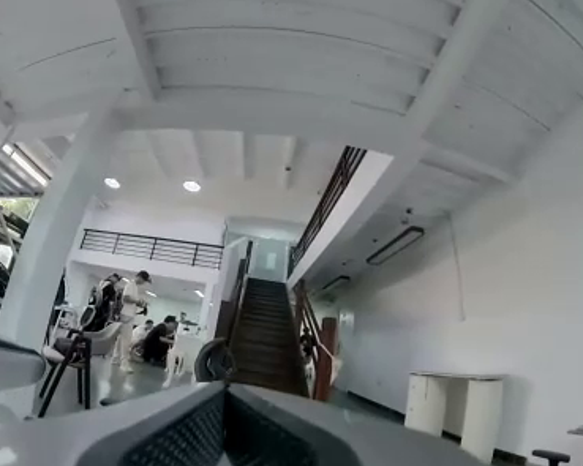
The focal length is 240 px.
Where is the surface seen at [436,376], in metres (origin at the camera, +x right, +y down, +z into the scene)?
(1.521, 1.339, 2.030)

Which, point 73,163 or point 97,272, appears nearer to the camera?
point 73,163

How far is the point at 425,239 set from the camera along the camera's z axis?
127.93 inches

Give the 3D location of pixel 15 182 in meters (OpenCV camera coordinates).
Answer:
(-1.923, -0.472, 0.993)

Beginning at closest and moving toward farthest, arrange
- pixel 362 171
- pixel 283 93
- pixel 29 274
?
pixel 29 274
pixel 283 93
pixel 362 171

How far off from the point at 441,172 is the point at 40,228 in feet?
11.11

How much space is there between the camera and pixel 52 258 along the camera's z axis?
0.99m

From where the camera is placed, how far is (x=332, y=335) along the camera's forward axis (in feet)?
9.56

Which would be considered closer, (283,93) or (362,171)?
(283,93)

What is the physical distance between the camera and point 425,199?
2753 millimetres

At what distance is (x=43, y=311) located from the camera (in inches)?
34.81

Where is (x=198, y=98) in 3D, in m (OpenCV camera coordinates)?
(-0.660, -1.058, 1.640)

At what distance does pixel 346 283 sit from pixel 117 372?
444.4 cm

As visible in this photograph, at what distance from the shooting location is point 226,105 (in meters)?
1.65

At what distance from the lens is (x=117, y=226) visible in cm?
427.1

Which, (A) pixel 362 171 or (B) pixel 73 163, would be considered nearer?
(B) pixel 73 163

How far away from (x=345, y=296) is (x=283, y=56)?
4253 millimetres

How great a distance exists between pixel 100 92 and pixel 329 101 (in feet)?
6.39

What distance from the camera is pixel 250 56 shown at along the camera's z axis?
148.3cm

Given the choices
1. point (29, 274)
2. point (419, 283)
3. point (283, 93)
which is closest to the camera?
point (29, 274)

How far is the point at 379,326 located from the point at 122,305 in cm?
422.2

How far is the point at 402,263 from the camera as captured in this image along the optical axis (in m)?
3.63

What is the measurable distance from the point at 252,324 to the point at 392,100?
12.278ft
